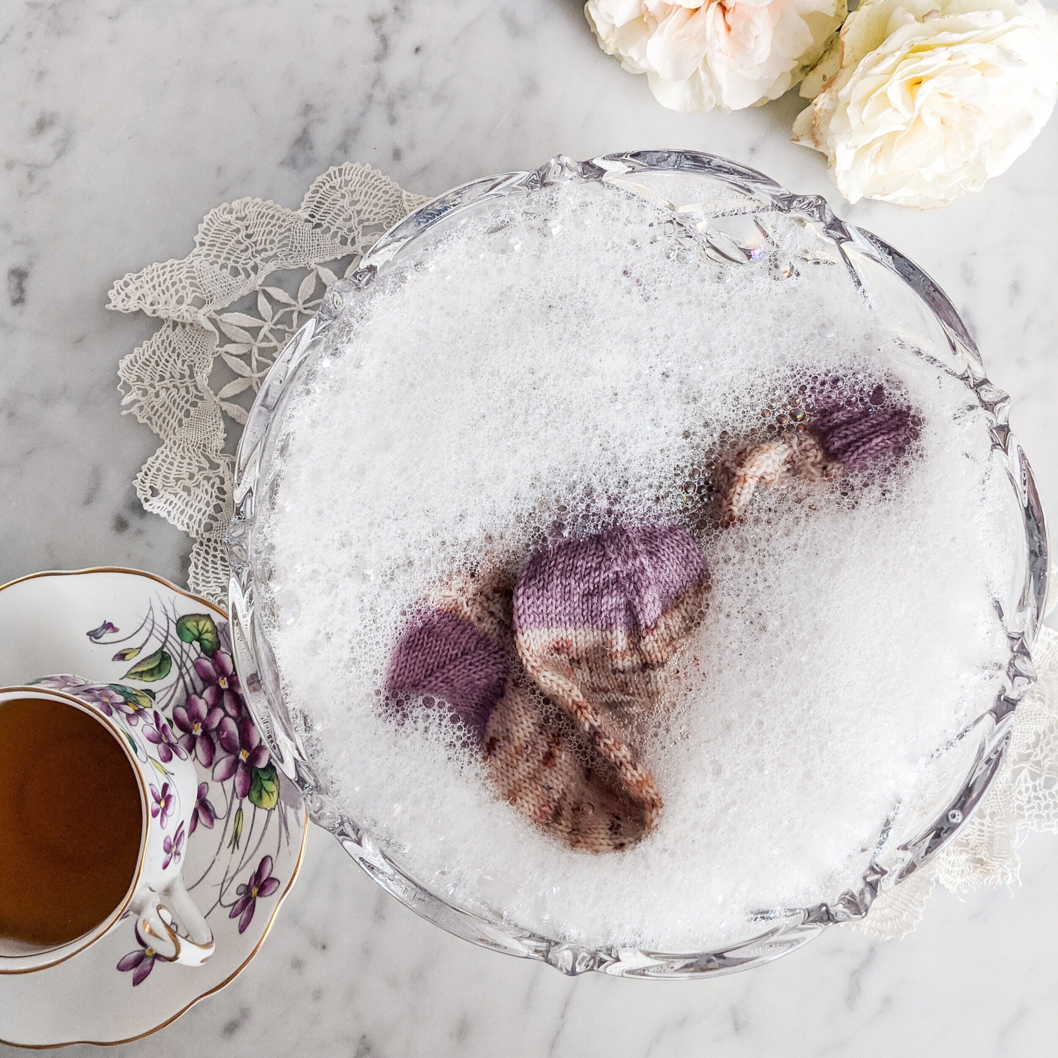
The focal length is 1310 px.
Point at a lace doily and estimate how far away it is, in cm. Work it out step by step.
Pixel: (249, 334)
Edges: (128, 277), (1055, 830)
Span in the image = sqrt((1055 - 128)^2 + (830 - 277)^2) = 1079 px
True span: about 32.8 cm
Distance from the camera = focal length * true span / span in the image = 1310 * 32.8 / 1079 = 39.8 cm
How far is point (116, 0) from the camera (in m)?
0.408
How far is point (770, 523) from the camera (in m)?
0.392
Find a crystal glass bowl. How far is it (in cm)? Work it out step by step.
Pixel: (729, 240)
Edges: (538, 957), (748, 170)
Span in the image = sqrt((748 - 538)^2 + (957 - 170)^2) = 815 px
True span: about 23.0 cm
Distance from the camera = focal length * true span / span in the image = 1310 * 23.0 / 815 = 37.0 cm
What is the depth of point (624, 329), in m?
0.387
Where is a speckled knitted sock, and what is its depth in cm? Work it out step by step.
Pixel: (522, 723)
Edges: (424, 613), (632, 841)
Span in the image = sqrt((632 - 424)^2 + (841 - 613)^2) = 309 px
True span: about 9.1 cm
Distance from the camera = focal length * true span / span in the image = 1310 * 9.1 / 309 = 38.6 cm
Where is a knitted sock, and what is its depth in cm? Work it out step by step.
Pixel: (610, 633)
Edges: (614, 529), (643, 827)
Span in the image = sqrt((643 - 614)^2 + (827 - 529)^2) = 299 px
True span: about 8.9 cm
Distance from the camera = focal length * true span / span in the image = 1310 * 8.9 / 299 = 39.0 cm
